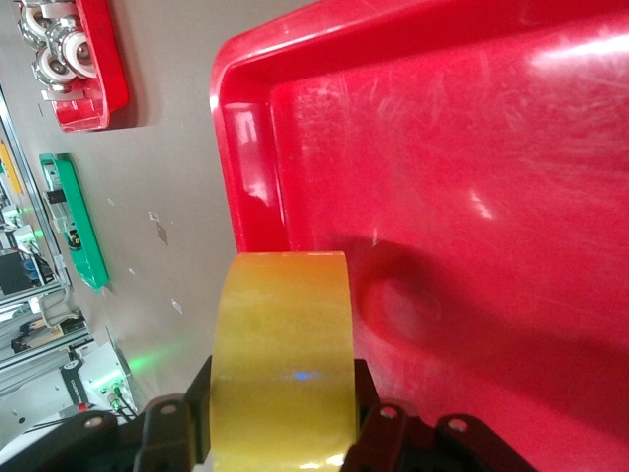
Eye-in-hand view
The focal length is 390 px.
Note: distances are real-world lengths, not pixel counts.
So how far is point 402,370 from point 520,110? It comes to 14.8 cm.
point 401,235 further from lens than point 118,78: No.
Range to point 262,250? 26.0 cm or so.
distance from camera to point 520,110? Looks like 13.2 cm.
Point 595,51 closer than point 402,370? Yes.
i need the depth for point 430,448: I'd say 10.5 cm.
